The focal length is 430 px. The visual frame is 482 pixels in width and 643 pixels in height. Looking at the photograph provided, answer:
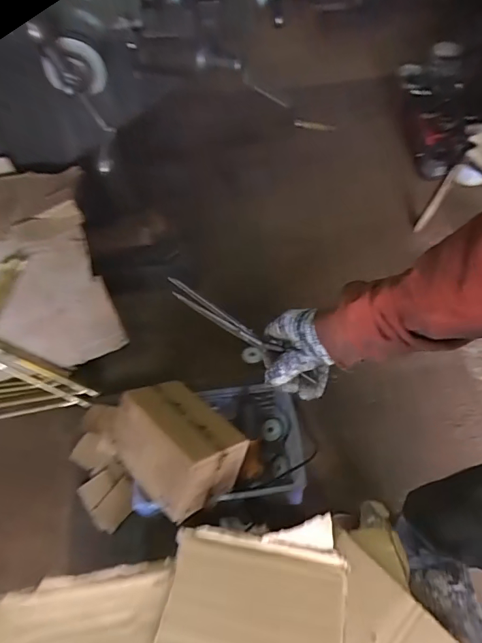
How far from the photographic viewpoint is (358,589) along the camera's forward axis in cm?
42.2

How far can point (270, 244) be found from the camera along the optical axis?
2086 millimetres

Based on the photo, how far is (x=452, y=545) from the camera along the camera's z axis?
637mm

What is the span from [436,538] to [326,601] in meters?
0.333

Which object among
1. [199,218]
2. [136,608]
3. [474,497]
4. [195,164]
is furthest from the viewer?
[199,218]

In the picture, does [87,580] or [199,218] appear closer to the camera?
[87,580]

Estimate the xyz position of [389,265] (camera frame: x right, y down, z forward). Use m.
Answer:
(0.730, -0.274, 2.122)

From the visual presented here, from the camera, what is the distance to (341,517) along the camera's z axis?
1.064 meters

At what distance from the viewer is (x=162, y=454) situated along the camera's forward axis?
0.897 meters

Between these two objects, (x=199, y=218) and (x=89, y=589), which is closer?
(x=89, y=589)

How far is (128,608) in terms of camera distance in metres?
0.424

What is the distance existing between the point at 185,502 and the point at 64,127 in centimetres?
97.5

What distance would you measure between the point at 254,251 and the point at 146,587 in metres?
1.777

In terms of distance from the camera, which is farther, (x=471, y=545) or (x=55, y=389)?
(x=55, y=389)

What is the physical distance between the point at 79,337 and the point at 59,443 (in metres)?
0.301

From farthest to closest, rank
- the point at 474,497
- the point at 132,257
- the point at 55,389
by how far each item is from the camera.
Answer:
the point at 132,257 → the point at 55,389 → the point at 474,497

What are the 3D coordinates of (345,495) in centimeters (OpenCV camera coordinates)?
(27.7, 46.3, 114.8)

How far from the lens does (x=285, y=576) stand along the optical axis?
431 mm

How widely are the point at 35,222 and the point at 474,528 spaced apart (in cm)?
101.2

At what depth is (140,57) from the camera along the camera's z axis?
931mm

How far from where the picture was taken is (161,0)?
2.415ft

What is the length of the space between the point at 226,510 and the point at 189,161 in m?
1.230

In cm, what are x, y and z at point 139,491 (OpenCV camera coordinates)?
(-23.2, 38.8, 98.4)
